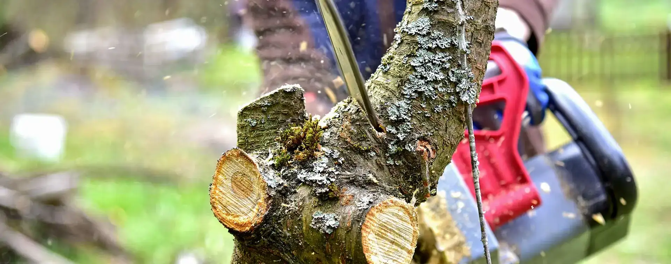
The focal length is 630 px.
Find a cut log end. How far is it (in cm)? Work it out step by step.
Pixel: (238, 191)
Edges: (233, 148), (243, 231)
Span in the image = √((243 - 233)² + (231 - 148)²) = 84 px
Real span ≈ 6.7 cm
Distance from the camera = focal length × real span / span in the image = 630 × 6.7 / 84 = 50.2 cm
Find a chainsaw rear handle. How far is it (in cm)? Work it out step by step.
Pixel: (594, 145)
Edges: (549, 78), (633, 209)
Span in the image = √((633 - 549)² + (209 - 78)²) = 156 px
Real span ≈ 20.3 cm
Distance from the camera = focal length × real span / span in the image = 630 × 20.3 / 156 = 82.0 cm
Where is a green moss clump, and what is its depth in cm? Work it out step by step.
Pixel: (298, 143)
Edges: (274, 163), (320, 127)
Span in the image = √((320 - 274)² + (163 - 127)²) = 58 px
Real span ≈ 4.9 cm
Distance from the camera = focal length × real span / span in the image = 630 × 4.9 / 58 = 53.2 cm
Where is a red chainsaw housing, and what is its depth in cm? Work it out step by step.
Pixel: (500, 146)
Edges: (498, 226), (502, 47)
Span in the image = √((502 - 498)² + (226 - 47)²) = 179 px
Real span ≈ 21.9 cm
Distance from the camera = focal length × real span / span in the image = 630 × 21.9 / 179 = 77.1 cm
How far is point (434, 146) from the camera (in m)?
0.546
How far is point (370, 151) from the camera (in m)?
0.531
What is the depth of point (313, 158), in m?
0.525
